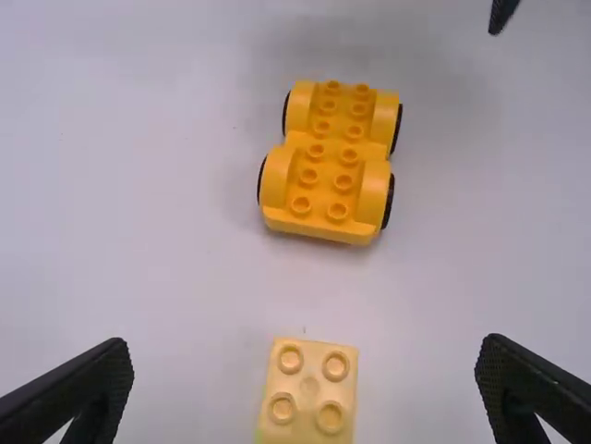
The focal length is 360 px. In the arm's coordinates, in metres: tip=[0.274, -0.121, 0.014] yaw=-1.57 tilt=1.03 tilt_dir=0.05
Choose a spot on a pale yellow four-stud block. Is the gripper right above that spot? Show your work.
Pale yellow four-stud block: at (308, 393)
Going straight down, the gripper lands at: (313, 380)
Error right in the image ≈ -0.002 m
Error up in the image ≈ -0.004 m
Image right, in the arm's axes = (cos(yaw), sin(yaw)) = (cos(-1.57), sin(-1.57)) = (0.001, -1.000)
Image up, in the arm's axes = (-sin(yaw), cos(yaw)) = (1.000, 0.001)
Move = error right × image right + error up × image up = -0.002 × (0.001, -1.000) + (-0.004) × (1.000, 0.001) = (-0.004, 0.002) m
Target = tip + move = (0.274, -0.121) + (-0.004, 0.002) = (0.270, -0.119) m
Length of the move = √((-0.004)² + 0.002²) = 0.004 m
Lined up (within 0.02 m)? 0.004 < 0.02, so yes
